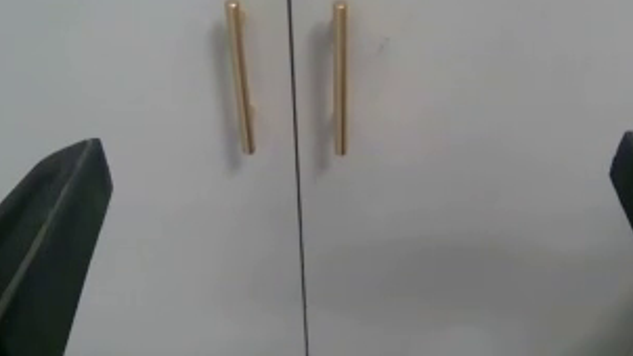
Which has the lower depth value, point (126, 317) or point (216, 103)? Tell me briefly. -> Between point (126, 317) and point (216, 103), the one that comes first in depth is point (216, 103).
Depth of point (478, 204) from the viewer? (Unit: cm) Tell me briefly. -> In this image, the depth of point (478, 204) is roughly 72 centimetres.
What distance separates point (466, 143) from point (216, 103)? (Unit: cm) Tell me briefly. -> From point (466, 143) to point (216, 103) it is 24 centimetres.
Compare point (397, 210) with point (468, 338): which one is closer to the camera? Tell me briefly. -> Looking at point (397, 210) and point (468, 338), the camera sits closer to point (397, 210).
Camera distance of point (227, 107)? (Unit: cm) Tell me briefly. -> The distance from the camera to point (227, 107) is 63 centimetres.
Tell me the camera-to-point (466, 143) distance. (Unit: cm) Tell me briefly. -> The distance between the lens and point (466, 143) is 66 centimetres.
